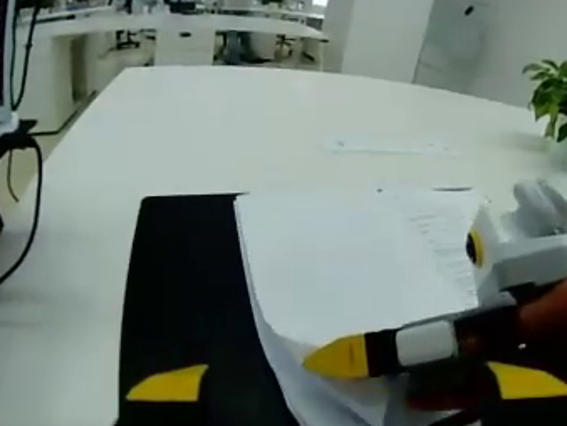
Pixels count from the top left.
For this photo, is the spot at x=504, y=141 or the spot at x=260, y=212 closer to the camera?
The spot at x=260, y=212.
Need to know if the spot at x=420, y=371 is further from the camera than the spot at x=213, y=309. (yes/no)
No.
Please tell me the depth of the spot at x=411, y=230 as seen from the camera.
0.385m.
What's the distance to the spot at x=413, y=306 from the camera position?
0.292m.
